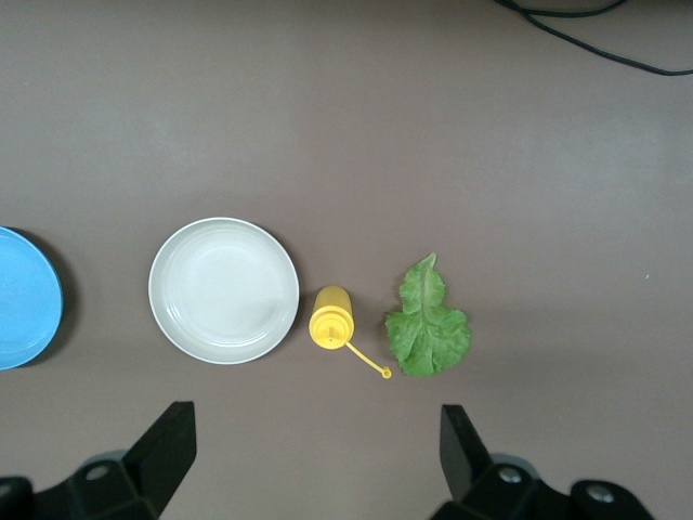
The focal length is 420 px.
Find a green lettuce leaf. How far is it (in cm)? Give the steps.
Location: (429, 336)
Opposite edges: (403, 283), (446, 368)
Size in pixels = √((446 - 403)² + (368 - 283)²) = 95 px
Actual size ≈ 13.8 cm
Depth = focal length · actual size / size in pixels = 420 · 13.8 / 95 = 61.0 cm
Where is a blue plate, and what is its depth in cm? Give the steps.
Location: (29, 284)
Opposite edges: (31, 243), (31, 359)
Size in pixels = 359 - 243 = 116 px
Actual size ≈ 15.6 cm
Depth = focal length · actual size / size in pixels = 420 · 15.6 / 116 = 56.5 cm
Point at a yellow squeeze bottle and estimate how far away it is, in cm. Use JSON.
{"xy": [330, 327], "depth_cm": 43.6}
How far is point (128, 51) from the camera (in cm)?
53.7
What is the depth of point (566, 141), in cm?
56.6
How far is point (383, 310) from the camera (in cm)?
58.9
